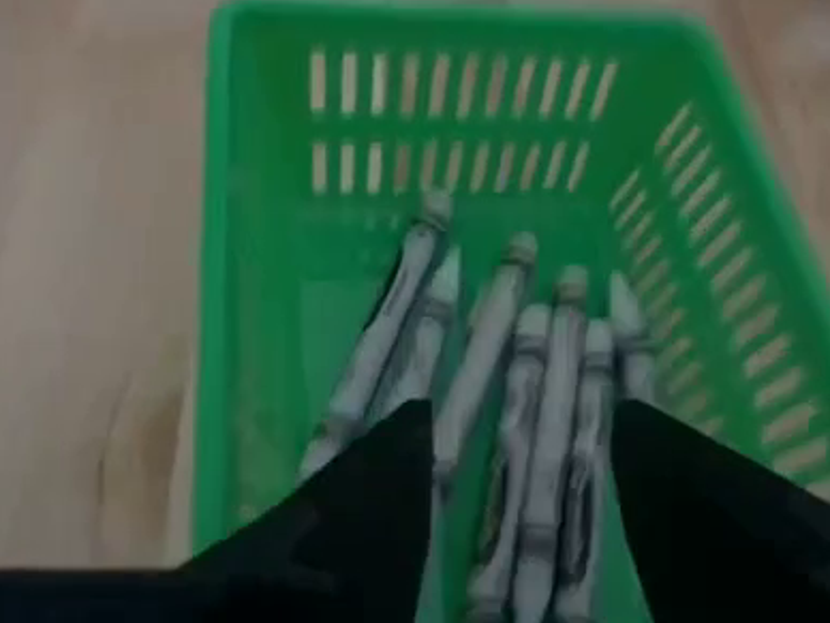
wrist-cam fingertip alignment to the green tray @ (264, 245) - 5.3 centimeters to the left; 2.0 centimeters up
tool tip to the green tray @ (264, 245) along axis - 4.3 centimeters
